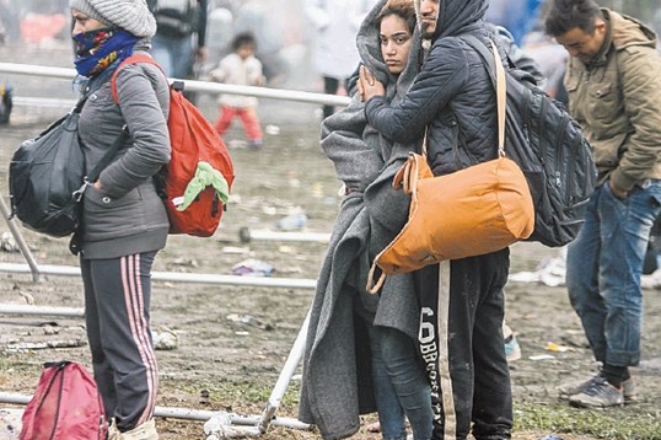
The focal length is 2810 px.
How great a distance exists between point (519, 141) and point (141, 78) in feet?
4.45

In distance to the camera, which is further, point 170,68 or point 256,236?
point 170,68

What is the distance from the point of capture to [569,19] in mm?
13303

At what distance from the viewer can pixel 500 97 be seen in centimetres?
957

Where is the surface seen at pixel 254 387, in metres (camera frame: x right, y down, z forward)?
(-0.36, 0.80, 13.48)

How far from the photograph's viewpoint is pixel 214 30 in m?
43.9

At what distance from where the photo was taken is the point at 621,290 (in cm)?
1389

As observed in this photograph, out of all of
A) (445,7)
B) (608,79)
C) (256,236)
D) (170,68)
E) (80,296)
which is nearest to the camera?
(445,7)

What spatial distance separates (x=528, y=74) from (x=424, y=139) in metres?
0.54

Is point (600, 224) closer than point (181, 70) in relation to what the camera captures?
Yes

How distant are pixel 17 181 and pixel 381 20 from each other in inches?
56.5

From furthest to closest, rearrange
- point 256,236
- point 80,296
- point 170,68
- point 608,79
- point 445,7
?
1. point 170,68
2. point 256,236
3. point 80,296
4. point 608,79
5. point 445,7

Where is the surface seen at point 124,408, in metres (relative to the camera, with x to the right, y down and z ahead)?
(-0.75, 0.68, 10.22)

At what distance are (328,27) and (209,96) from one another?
38.5 ft

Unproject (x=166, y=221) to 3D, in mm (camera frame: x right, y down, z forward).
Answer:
(-603, 7, 10353)

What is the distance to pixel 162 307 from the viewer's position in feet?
54.9

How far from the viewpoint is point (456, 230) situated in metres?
9.27

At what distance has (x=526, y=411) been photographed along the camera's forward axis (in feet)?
43.8

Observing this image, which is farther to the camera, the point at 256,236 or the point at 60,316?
the point at 256,236

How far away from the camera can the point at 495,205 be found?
30.3ft

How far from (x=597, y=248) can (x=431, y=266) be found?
4390 millimetres

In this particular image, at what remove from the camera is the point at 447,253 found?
30.8 ft

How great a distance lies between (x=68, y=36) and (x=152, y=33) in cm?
3411
